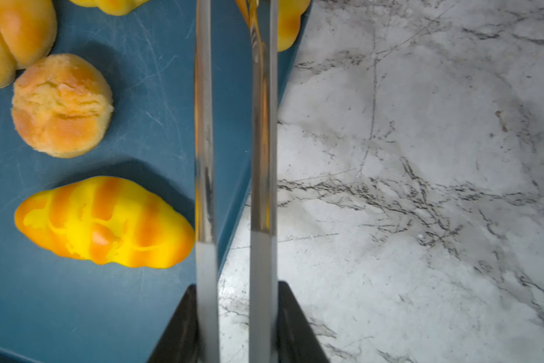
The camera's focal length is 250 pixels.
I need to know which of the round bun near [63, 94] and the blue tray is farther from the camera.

The blue tray

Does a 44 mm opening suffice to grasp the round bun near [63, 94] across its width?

No

